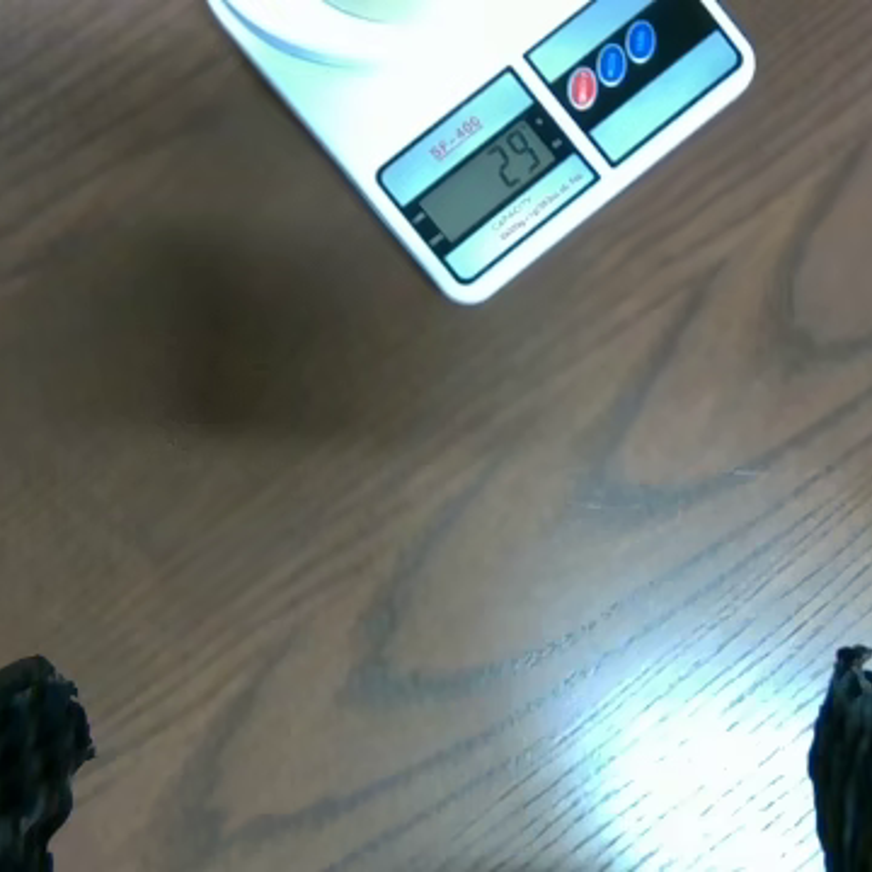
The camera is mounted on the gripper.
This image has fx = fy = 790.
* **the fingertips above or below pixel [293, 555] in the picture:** Below
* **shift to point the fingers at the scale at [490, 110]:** Right by 1 in, up by 2 in
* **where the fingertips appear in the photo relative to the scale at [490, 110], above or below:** Below
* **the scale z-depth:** 12 in
